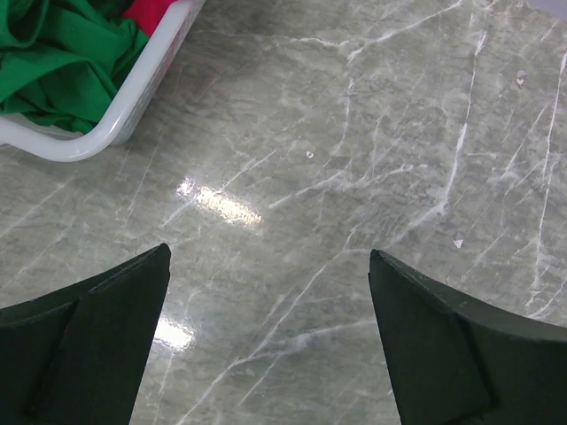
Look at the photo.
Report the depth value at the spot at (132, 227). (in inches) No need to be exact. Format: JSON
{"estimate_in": 13}
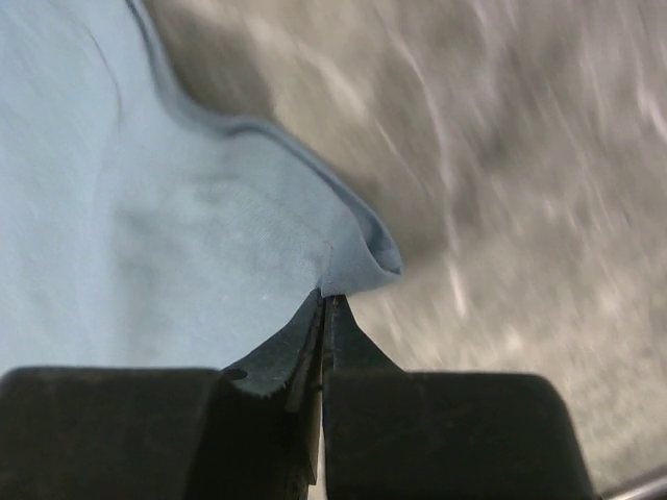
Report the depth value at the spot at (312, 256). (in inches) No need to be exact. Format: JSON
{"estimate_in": 6}
